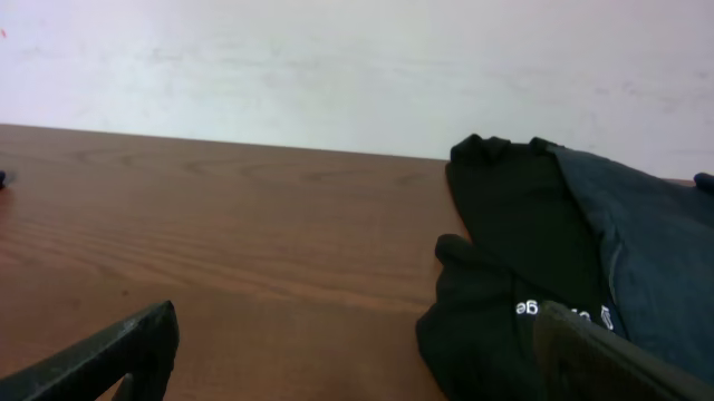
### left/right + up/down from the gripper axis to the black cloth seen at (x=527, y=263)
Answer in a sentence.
The alignment correction needed for the black cloth seen at (x=527, y=263) in the tool frame is 15 cm right and 11 cm down.

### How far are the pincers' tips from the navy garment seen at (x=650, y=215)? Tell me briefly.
Estimated at 36 cm.

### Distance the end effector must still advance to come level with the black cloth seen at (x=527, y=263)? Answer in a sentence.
The black cloth seen at (x=527, y=263) is 19 cm ahead.

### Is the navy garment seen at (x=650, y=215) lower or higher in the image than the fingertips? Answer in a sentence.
In the image, the navy garment seen at (x=650, y=215) appears higher than the fingertips.

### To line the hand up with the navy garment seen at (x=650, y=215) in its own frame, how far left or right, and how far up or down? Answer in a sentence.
Aligning the claw with the navy garment seen at (x=650, y=215) in the gripper's own frame takes 27 cm right and 8 cm down.

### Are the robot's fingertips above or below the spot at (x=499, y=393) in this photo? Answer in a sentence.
In the photo, the robot's fingertips are above the spot at (x=499, y=393).

